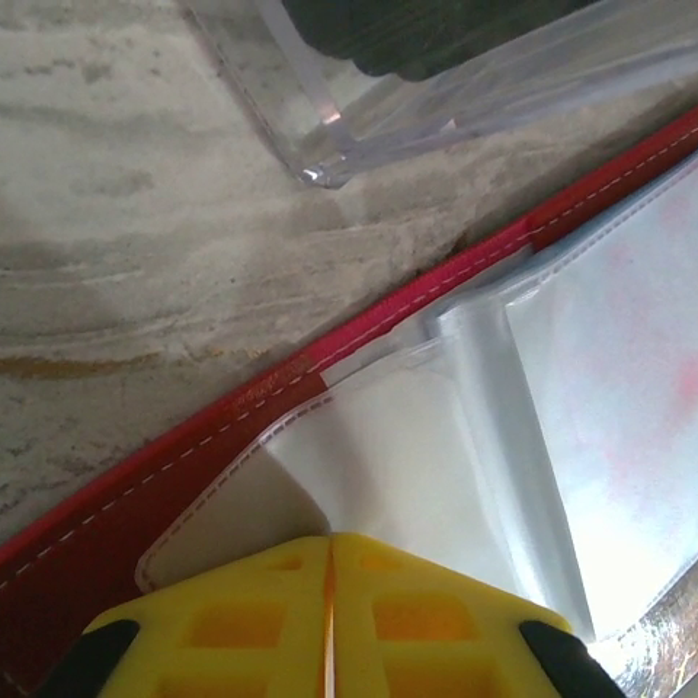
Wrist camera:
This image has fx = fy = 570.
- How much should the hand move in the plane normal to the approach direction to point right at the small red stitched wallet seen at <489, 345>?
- Right by 26 millimetres / up by 32 millimetres
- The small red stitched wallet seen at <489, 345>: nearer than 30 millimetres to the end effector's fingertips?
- Nope
